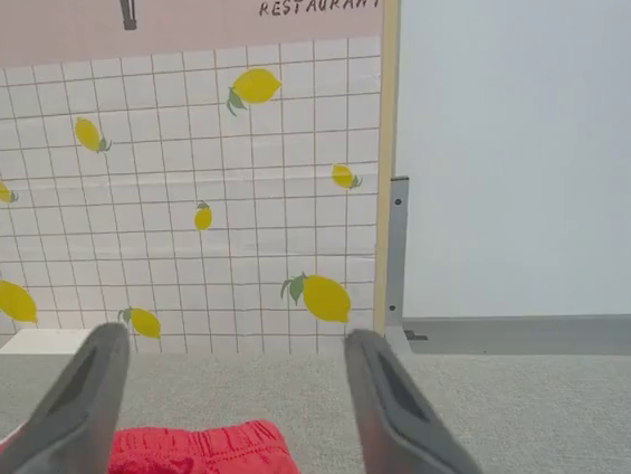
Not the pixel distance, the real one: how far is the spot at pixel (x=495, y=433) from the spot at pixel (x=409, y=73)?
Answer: Straight line: 795mm.
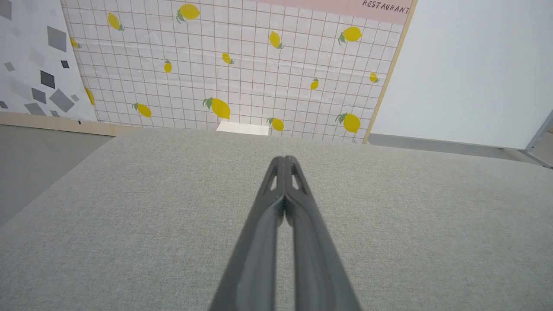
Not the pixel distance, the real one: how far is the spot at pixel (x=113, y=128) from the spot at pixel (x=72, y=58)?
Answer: Straight line: 332mm.
